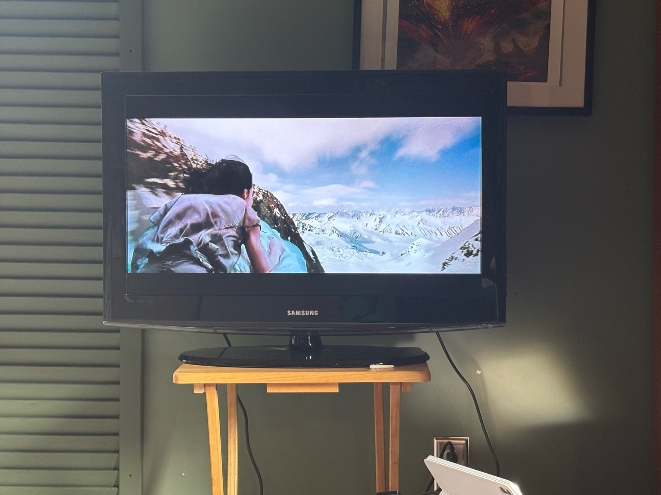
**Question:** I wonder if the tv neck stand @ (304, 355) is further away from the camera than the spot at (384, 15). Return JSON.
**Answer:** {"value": false}

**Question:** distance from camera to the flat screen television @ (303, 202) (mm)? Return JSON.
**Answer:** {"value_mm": 1491}

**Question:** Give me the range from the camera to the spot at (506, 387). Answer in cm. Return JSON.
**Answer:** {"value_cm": 170.9}

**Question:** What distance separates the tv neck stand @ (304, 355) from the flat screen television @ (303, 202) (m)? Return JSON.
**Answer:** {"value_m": 0.305}

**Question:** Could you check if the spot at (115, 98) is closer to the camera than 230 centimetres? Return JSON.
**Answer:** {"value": true}

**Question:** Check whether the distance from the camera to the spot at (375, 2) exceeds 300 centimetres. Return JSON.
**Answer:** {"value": false}

